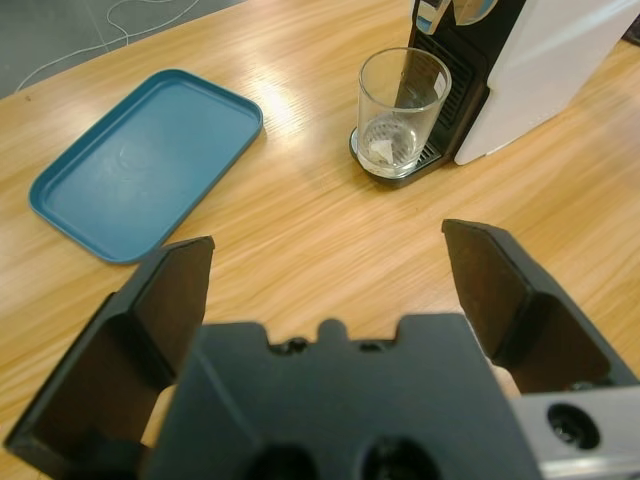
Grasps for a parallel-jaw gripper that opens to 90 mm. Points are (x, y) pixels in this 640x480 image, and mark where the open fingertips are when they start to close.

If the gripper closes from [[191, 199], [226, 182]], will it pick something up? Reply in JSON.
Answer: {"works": false, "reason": "slips"}

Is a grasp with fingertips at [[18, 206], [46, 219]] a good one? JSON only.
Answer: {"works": false, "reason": "finger_hits_object"}

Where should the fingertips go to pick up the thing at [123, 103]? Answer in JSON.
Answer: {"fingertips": [[209, 173], [227, 186]]}

